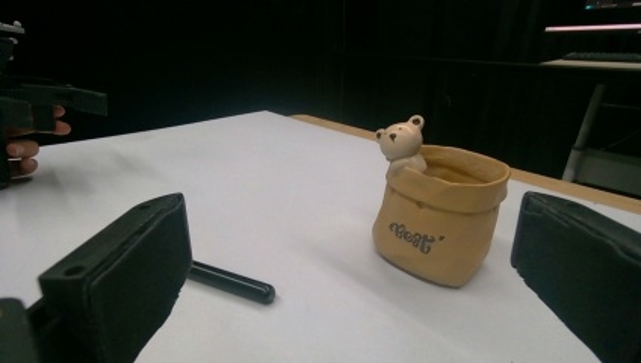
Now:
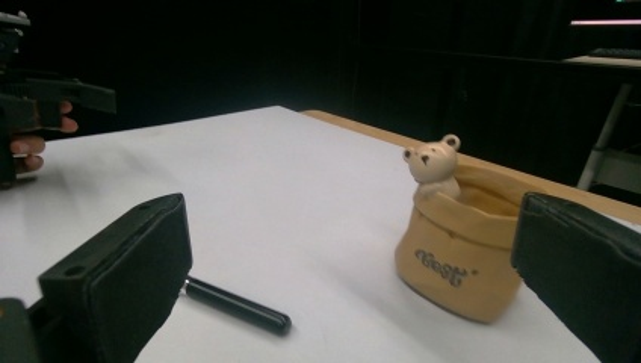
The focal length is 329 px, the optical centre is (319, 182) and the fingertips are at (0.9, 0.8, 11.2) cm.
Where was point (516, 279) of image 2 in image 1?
[483, 245]
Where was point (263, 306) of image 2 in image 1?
[248, 278]
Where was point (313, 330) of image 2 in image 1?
[296, 298]
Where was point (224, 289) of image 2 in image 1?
[212, 266]
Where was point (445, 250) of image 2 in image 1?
[414, 220]
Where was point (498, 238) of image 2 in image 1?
[460, 203]
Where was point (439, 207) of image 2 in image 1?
[407, 181]
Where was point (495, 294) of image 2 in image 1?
[461, 258]
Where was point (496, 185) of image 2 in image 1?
[462, 163]
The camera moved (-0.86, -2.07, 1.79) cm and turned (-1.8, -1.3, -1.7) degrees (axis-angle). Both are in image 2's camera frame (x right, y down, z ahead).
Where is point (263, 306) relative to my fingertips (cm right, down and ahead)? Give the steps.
In image 1: (248, 278)
Lens distortion: small
Without the rotation = (248, 278) rotated by (1.8, 1.3, 1.7) degrees = (254, 264)
Disparity in y = 264 - 306 = -42 px
Pixels from centre = 264 - 182 = 82 px
Depth = (focal length × move down - pixels from centre × move ahead) / disparity = (329 × (-2.07) - 82 × 1.79) / (-42) = (-681.03 - 146.78) / (-42) = -827.81 / (-42) = 19.7 cm
Right of the camera = (x - centre x) × depth / focal length = (263 - 319) × 19.7 / 329 = -3.4 cm
Down from the camera = (y - centre y) × depth / focal length = (306 - 182) × 19.7 / 329 = 7.4 cm
Offset = (right, down, depth) - fingertips = (-3.4, 7.4, 19.7) - (0.9, 0.8, 11.2) = (-4.3, 6.6, 8.5) cm
Would closing now pinch that exact spot? no
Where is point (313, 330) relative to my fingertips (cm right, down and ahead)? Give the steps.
In image 1: (296, 298)
Lens distortion: small
Without the rotation = (296, 298) rotated by (1.8, 1.3, 1.7) degrees = (300, 286)
Disparity in y = 286 - 330 = -44 px
Pixels from centre = 286 - 182 = 104 px
Depth = (focal length × move down - pixels from centre × move ahead) / disparity = (329 × (-2.07) - 104 × 1.79) / (-44) = (-681.03 - 186.16) / (-44) = -867.19 / (-44) = 19.7 cm
Right of the camera = (x - centre x) × depth / focal length = (313 - 319) × 19.7 / 329 = -0.4 cm
Down from the camera = (y - centre y) × depth / focal length = (330 - 182) × 19.7 / 329 = 8.9 cm
Offset = (right, down, depth) - fingertips = (-0.4, 8.9, 19.7) - (0.9, 0.8, 11.2) = (-1.3, 8.1, 8.5) cm
Would closing now pinch that exact spot? no
